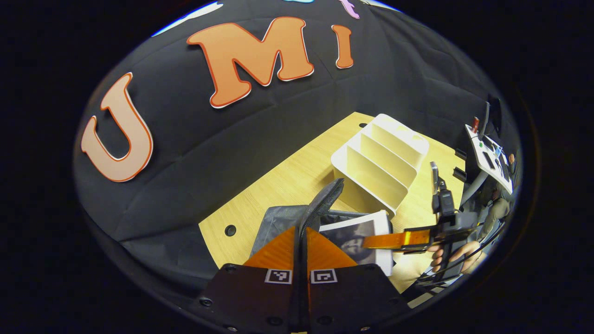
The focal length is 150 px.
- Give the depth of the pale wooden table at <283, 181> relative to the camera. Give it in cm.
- Its depth is about 61 cm.
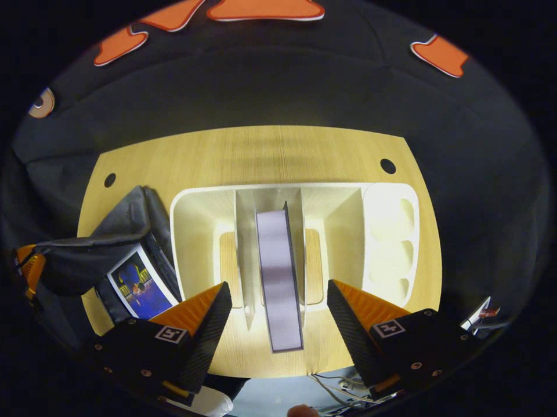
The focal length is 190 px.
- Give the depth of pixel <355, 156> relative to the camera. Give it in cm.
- Its depth is about 43 cm.
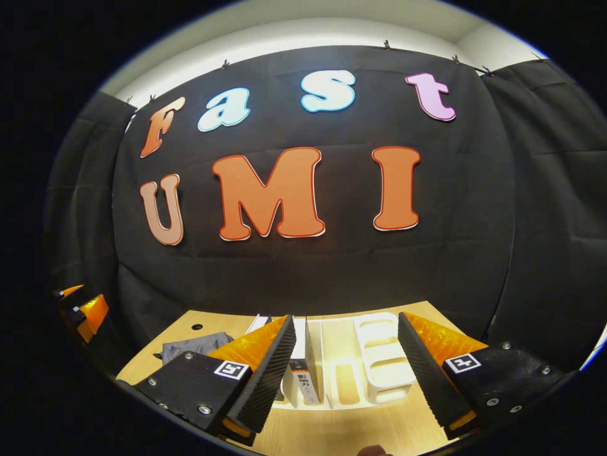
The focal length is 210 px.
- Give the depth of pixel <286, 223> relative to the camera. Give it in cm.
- Its depth is about 64 cm.
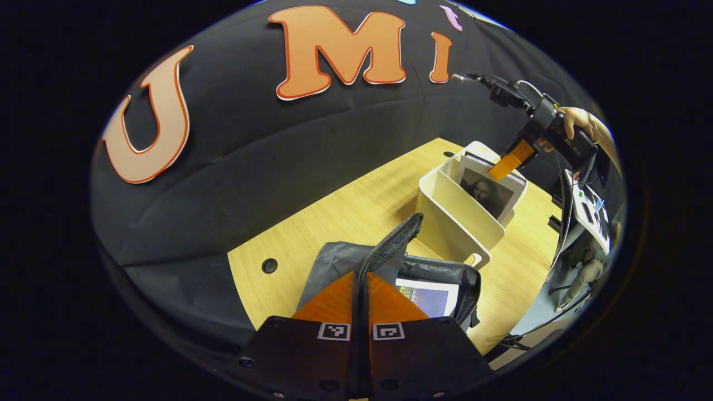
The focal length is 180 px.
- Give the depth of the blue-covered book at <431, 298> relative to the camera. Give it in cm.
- Its depth is about 29 cm.
